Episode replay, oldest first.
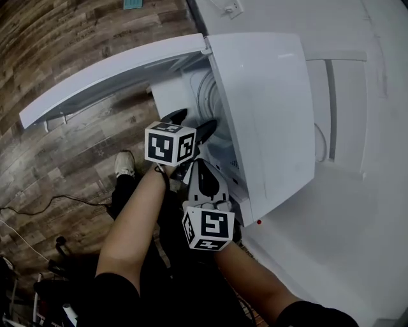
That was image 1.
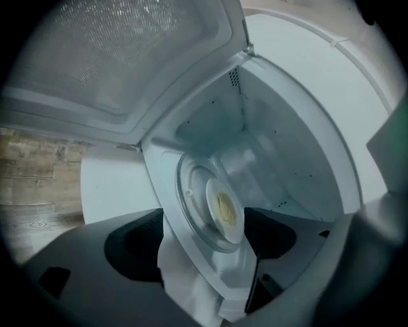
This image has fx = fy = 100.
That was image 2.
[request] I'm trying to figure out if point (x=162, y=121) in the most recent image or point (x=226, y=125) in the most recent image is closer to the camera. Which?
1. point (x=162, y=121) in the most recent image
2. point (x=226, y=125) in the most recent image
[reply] 1
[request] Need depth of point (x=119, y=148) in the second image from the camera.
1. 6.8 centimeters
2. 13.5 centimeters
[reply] 2
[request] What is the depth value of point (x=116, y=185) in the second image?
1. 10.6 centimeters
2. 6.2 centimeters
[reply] 1
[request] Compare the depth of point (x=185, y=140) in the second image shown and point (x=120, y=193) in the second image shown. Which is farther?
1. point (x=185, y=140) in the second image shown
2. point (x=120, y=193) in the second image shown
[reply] 1
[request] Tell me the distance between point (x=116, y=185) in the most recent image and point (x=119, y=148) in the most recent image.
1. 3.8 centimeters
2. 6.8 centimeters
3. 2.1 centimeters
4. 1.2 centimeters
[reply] 2
